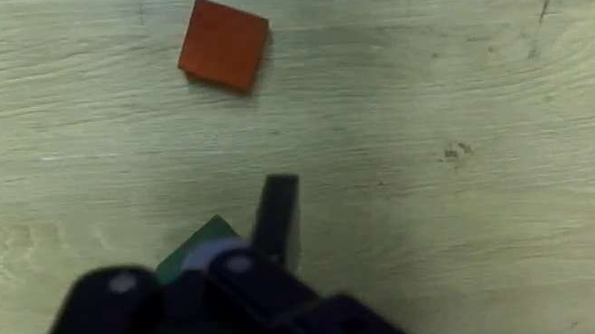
Any idea how wide the orange block is, in centimetres? Reply in plain English.

From the image, the width of the orange block is estimated at 4.3 centimetres.

